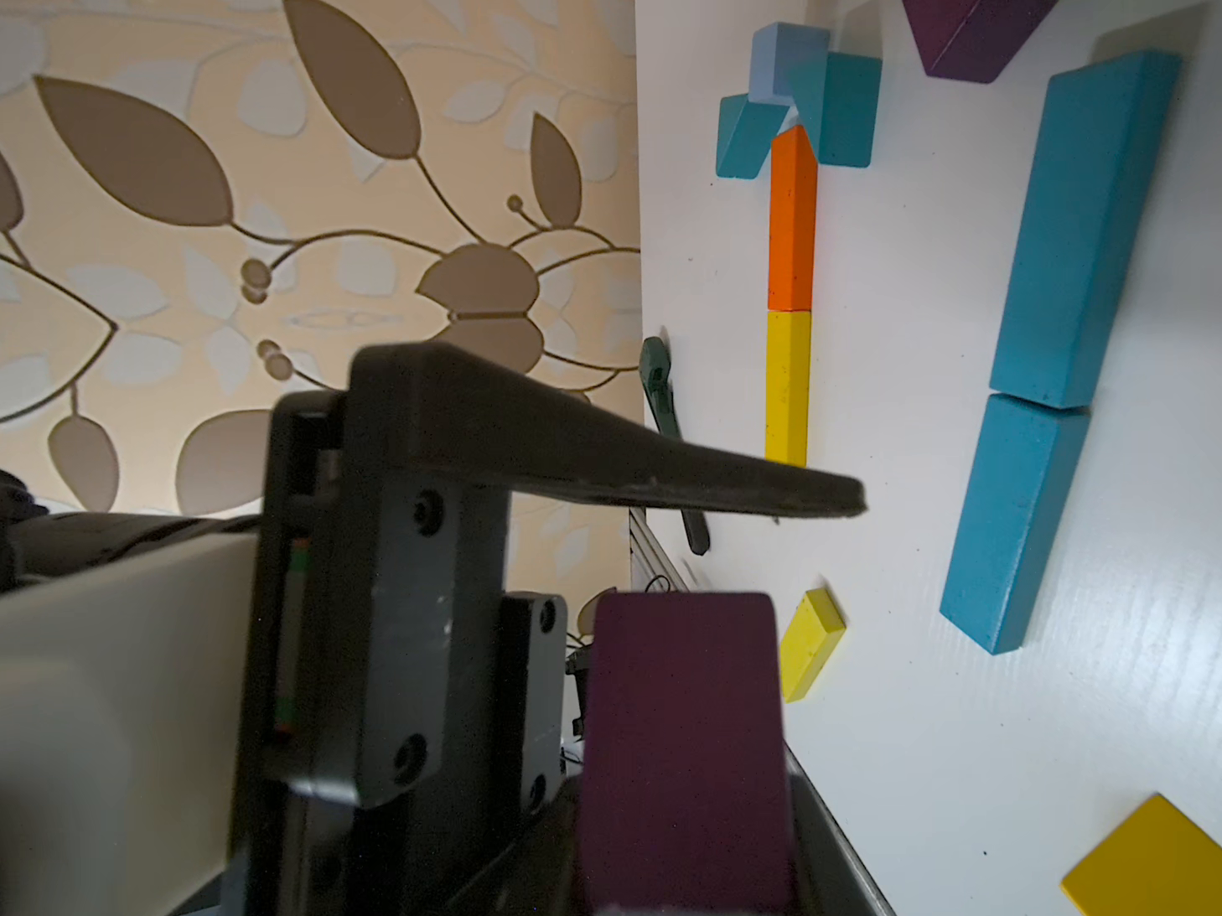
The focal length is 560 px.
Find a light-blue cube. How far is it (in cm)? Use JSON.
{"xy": [1029, 442], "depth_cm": 18.8}
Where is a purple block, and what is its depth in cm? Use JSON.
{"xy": [968, 33], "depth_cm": 18.3}
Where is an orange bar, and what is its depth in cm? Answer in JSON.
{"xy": [789, 152], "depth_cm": 29.6}
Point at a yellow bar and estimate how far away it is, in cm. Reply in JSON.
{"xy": [789, 323], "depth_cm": 31.3}
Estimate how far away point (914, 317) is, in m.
0.243
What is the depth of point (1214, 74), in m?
0.140
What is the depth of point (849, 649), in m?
0.319
